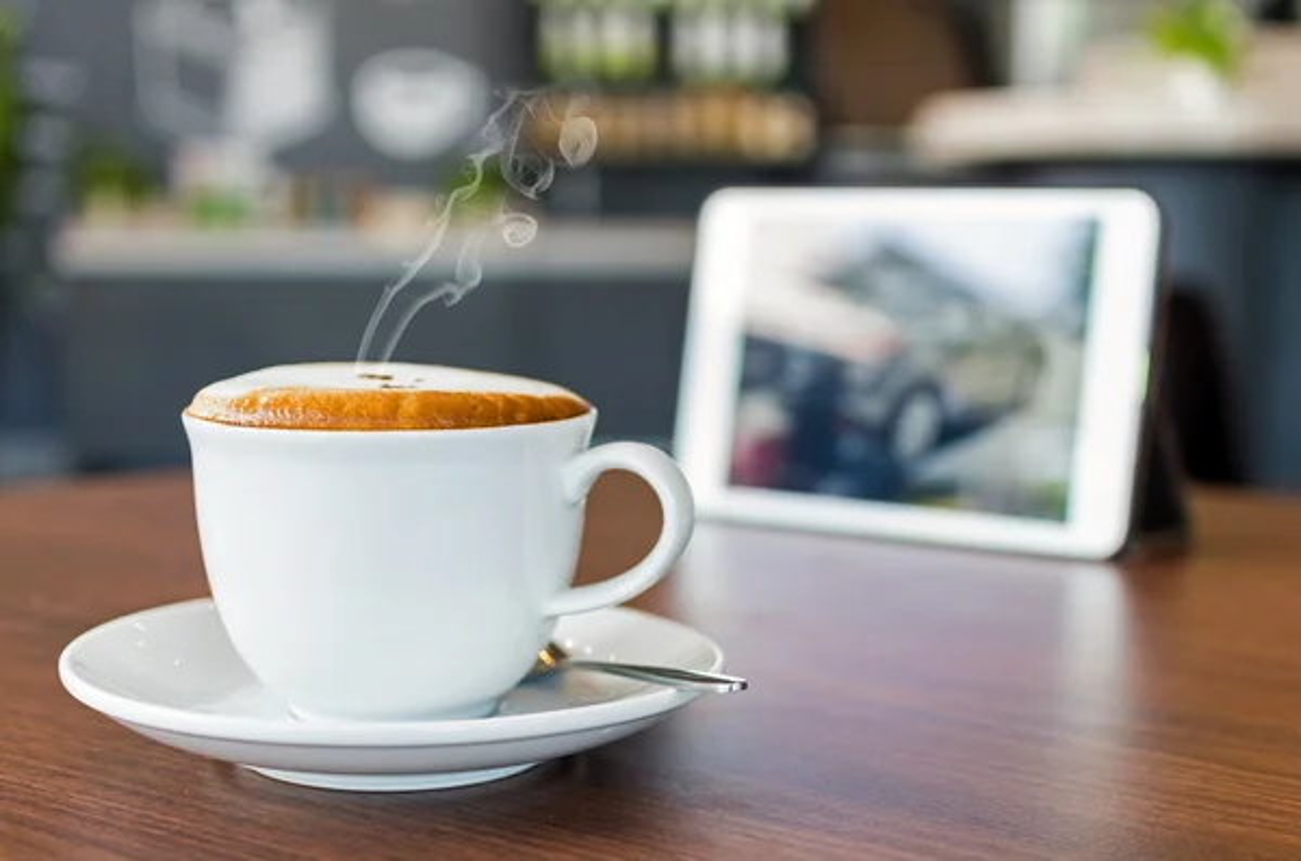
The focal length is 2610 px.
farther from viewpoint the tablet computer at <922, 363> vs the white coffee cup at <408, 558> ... tablet computer
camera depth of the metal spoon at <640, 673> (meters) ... 0.636
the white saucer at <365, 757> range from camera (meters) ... 0.565
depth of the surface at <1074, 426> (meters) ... 0.932
